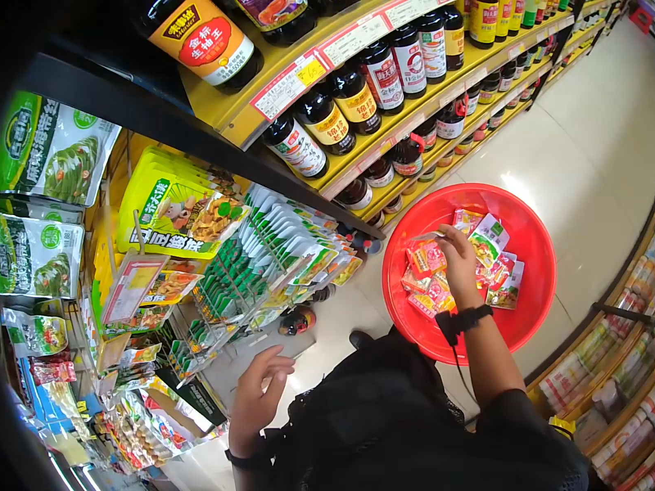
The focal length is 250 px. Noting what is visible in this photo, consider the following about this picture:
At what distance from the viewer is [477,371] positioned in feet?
1.06

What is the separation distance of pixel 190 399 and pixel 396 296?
74.1cm

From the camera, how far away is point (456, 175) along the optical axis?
1163 mm

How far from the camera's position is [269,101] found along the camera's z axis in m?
0.24

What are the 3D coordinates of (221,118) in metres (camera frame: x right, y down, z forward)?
(-0.124, -0.141, 0.241)

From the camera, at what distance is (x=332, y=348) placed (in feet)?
4.37

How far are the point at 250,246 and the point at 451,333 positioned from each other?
416 mm

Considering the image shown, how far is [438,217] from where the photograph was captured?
0.76m

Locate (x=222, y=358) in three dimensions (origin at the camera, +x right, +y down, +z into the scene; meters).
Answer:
(-0.364, 0.368, 0.729)

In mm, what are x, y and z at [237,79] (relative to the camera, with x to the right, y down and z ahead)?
(-109, -184, 227)

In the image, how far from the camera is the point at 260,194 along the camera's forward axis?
1.543 ft

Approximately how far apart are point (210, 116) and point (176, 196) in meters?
0.10

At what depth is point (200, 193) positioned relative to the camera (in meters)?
0.27

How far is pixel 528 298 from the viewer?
62.3 cm

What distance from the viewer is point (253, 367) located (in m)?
0.33

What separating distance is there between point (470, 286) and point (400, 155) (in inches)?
16.63
